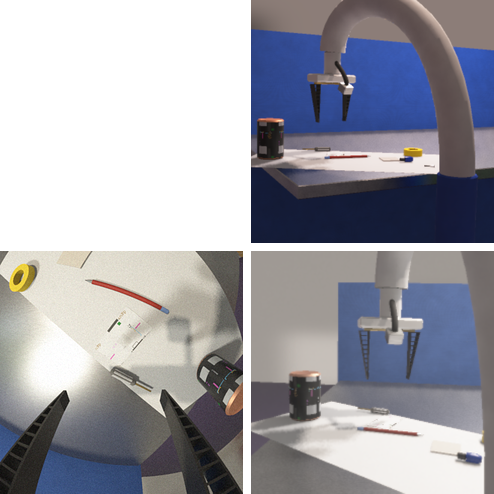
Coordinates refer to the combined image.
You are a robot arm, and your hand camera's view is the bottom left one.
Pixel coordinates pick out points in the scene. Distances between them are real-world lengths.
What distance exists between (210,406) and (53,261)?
6.500 feet

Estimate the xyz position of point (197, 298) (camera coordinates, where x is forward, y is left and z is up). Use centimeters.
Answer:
(14.6, -13.3, 12.8)

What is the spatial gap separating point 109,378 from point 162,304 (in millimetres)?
159

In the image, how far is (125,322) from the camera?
0.171 m

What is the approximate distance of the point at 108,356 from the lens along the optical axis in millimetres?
198

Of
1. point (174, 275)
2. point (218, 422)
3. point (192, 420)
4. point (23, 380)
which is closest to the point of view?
point (174, 275)

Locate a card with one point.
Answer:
(123, 336)

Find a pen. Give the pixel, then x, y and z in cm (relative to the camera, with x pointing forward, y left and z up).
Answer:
(129, 294), at (14.5, -1.1, 11.4)

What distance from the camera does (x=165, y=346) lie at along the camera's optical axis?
189mm

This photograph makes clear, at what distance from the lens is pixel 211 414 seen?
4.660ft

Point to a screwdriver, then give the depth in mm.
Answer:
(125, 378), 203 mm

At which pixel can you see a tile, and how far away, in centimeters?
(73,258), 11.4 centimeters

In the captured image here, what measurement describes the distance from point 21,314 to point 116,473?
2.154 ft

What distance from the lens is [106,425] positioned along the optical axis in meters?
0.284

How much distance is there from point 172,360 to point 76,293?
20.3 cm

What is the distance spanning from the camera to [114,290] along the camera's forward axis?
0.145 metres

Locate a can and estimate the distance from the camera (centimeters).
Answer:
(222,382), 13.4 centimeters

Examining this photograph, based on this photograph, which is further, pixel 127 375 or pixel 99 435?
pixel 99 435

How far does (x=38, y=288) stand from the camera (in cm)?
13.5

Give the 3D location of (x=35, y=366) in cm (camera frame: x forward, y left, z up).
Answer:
(20.6, 18.5, 1.2)

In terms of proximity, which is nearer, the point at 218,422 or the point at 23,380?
the point at 23,380

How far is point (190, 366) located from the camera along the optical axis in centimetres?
20.6
